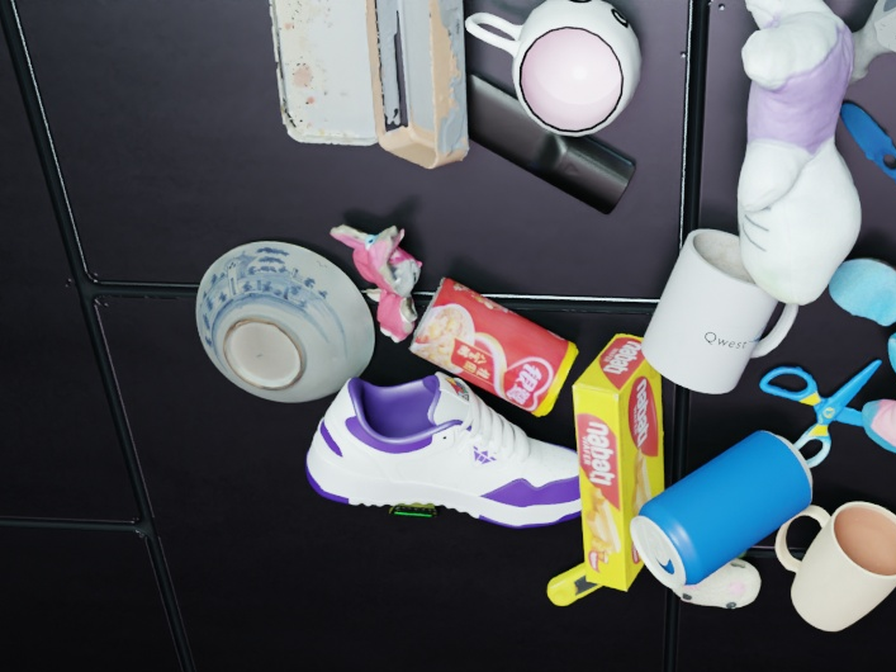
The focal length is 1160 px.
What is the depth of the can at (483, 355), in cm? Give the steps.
Edges: (424, 311), (564, 382)
Physical span ≈ 12.6 cm
Span in pixels = √((564 − 424)² + (382 − 311)²) = 157 px
Distance = focal length × physical span ÷ span in pixels = 1160 × 12.6 ÷ 157 = 93.1 cm
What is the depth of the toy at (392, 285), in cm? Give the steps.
Edges: (340, 225), (402, 341)
Physical span ≈ 10.4 cm
Span in pixels = √((402 − 340)² + (341 − 225)²) = 132 px
Distance = focal length × physical span ÷ span in pixels = 1160 × 10.4 ÷ 132 = 91.4 cm
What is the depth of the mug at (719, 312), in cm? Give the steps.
Edges: (738, 236), (674, 383)
Physical span ≈ 12.6 cm
Span in pixels = √((738 − 674)² + (383 − 236)²) = 160 px
Distance = focal length × physical span ÷ span in pixels = 1160 × 12.6 ÷ 160 = 91.3 cm
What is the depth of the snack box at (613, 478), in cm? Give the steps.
Edges: (615, 334), (625, 590)
Physical span ≈ 21.5 cm
Span in pixels = √((625 − 615)² + (590 − 334)²) = 256 px
Distance = focal length × physical span ÷ span in pixels = 1160 × 21.5 ÷ 256 = 97.4 cm
